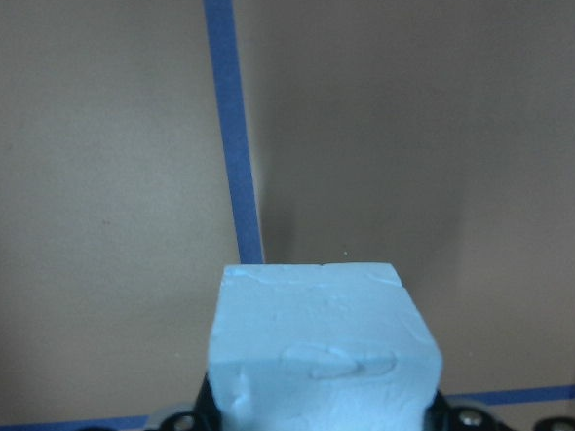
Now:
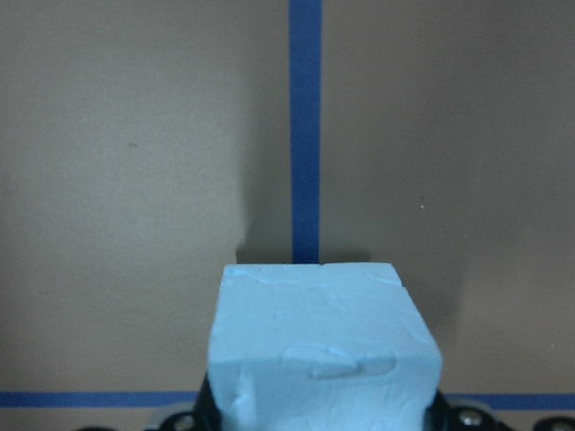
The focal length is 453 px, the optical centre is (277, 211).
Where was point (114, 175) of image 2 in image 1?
[92, 245]
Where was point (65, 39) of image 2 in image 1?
[43, 146]
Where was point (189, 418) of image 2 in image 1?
on the gripper
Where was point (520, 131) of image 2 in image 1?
[415, 189]
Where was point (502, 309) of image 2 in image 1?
hidden
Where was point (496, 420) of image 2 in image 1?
on the gripper
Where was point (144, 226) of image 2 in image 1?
[121, 284]
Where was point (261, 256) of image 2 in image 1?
hidden
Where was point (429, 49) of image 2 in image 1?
[332, 134]
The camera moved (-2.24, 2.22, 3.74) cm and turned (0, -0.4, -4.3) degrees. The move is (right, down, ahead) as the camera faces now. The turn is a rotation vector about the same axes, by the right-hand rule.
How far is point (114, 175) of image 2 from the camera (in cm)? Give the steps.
Match in image 1: (92, 245)
Lens distortion: small
With the camera's turn undone = (92, 245) rotated by (0, 0.4, 4.3) degrees = (94, 231)
Parallax in y = 231 - 175 = 56 px
Pixels from centre = 231 - 211 = 20 px
Depth = (focal length × move down - pixels from centre × move ahead) / parallax = (453 × 2.22 - 20 × 3.74) / 56 = (1005.66 - 74.8) / 56 = 930.86 / 56 = 16.6 cm
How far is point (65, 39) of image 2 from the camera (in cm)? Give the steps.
Match in image 1: (43, 146)
Lens distortion: small
With the camera's turn undone = (43, 146) rotated by (0, 0.4, 4.3) degrees = (52, 129)
Parallax in y = 129 - 39 = 90 px
Pixels from centre = 129 - 211 = -82 px
Depth = (focal length × move down - pixels from centre × move ahead) / parallax = (453 × 2.22 - (-82) × 3.74) / 90 = (1005.66 - (-306.68)) / 90 = 1312.34 / 90 = 14.6 cm
